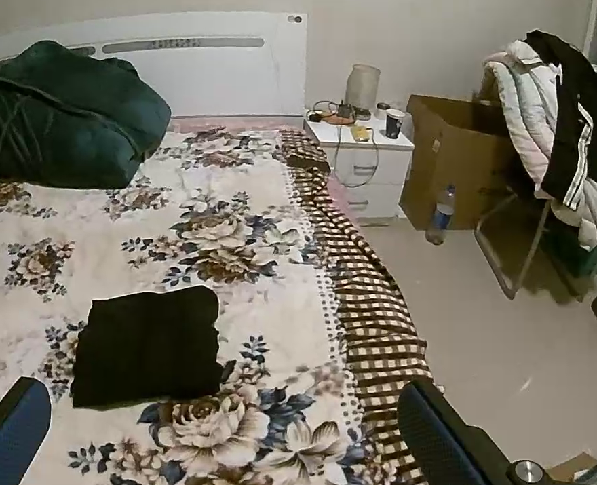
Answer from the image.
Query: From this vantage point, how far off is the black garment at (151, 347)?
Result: 0.79 m.
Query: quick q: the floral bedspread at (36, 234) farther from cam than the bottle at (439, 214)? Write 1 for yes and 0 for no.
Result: 0
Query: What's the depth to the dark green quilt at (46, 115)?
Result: I'd say 1.19 m.
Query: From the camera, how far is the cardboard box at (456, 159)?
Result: Approximately 1.87 m.
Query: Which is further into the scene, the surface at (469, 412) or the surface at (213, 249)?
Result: The surface at (469, 412), I'd say.
